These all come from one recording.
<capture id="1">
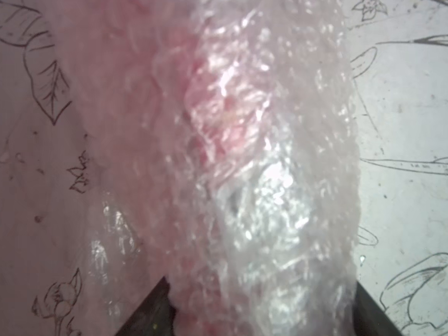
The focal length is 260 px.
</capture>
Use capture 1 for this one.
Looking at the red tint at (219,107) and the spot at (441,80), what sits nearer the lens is the red tint at (219,107).
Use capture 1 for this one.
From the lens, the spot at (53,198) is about 5 in away.
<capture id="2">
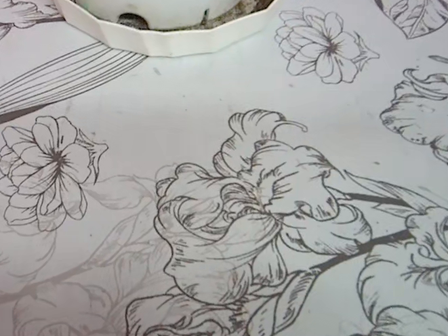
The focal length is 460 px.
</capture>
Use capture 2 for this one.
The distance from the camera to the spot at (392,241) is 9 in.
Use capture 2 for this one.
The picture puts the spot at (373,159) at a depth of 10 in.
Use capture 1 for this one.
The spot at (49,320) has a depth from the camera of 5 in.
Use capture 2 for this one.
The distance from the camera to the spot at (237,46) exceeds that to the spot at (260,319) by 4 in.
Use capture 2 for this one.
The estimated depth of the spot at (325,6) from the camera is 13 in.
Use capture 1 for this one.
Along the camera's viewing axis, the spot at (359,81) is 5 in out.
